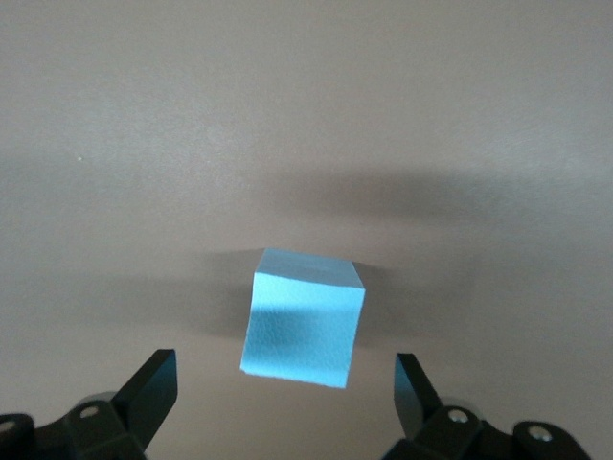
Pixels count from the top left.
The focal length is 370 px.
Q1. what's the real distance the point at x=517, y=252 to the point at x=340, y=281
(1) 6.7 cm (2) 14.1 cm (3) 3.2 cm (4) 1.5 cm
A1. 2

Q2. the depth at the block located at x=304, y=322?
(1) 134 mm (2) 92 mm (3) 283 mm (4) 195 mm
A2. 4

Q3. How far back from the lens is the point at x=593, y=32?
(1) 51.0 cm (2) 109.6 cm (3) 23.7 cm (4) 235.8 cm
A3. 3

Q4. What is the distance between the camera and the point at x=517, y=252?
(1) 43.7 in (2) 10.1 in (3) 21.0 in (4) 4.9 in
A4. 2

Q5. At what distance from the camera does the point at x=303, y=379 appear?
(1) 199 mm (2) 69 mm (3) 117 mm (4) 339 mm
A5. 1

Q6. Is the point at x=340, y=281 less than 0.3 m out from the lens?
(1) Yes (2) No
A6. 1

